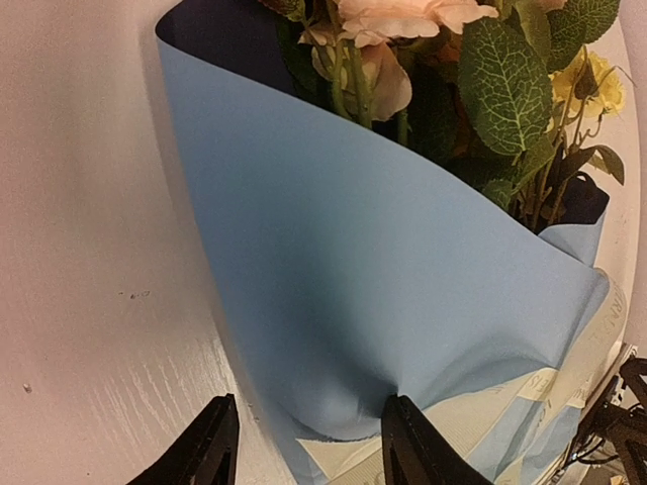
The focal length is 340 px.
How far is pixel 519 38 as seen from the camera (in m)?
0.091

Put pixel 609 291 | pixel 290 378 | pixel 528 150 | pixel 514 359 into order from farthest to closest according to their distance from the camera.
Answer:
pixel 609 291 → pixel 514 359 → pixel 528 150 → pixel 290 378

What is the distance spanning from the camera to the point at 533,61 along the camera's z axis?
0.303ft

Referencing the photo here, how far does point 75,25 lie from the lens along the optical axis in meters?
0.087

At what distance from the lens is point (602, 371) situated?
1.333 feet

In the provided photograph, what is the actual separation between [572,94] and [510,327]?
157mm

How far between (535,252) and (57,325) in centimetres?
18.2

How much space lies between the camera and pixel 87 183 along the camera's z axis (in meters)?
0.099

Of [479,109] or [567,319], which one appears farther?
[567,319]

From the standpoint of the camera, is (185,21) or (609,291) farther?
(609,291)

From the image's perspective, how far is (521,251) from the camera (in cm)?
10.9

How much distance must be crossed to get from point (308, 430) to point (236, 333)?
0.149ft

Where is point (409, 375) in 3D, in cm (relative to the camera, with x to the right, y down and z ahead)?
(2.8, 4.1, 9.3)

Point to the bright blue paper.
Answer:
(354, 284)

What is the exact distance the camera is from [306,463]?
9.9 cm

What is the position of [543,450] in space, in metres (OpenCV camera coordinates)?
(0.187, 0.175, 0.200)

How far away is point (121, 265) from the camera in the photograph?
0.352 feet

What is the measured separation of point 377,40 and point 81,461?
0.691ft
